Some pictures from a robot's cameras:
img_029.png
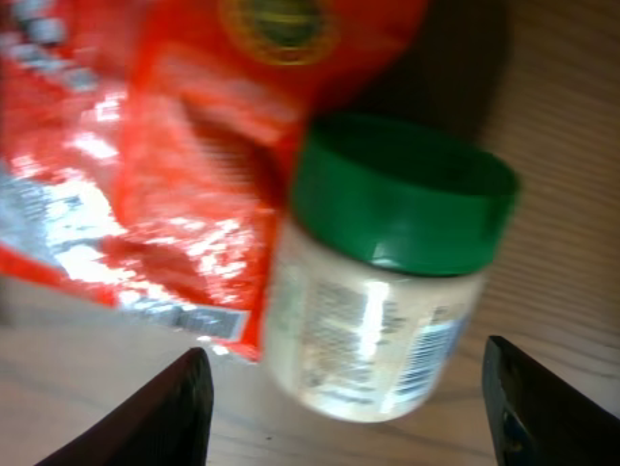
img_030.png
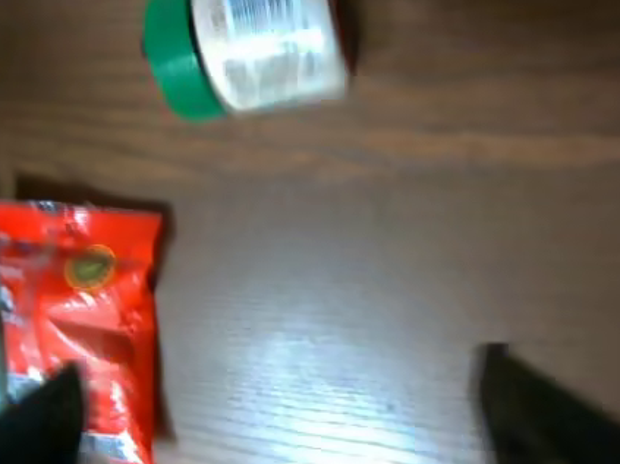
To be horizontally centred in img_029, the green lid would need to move left.
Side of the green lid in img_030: left.
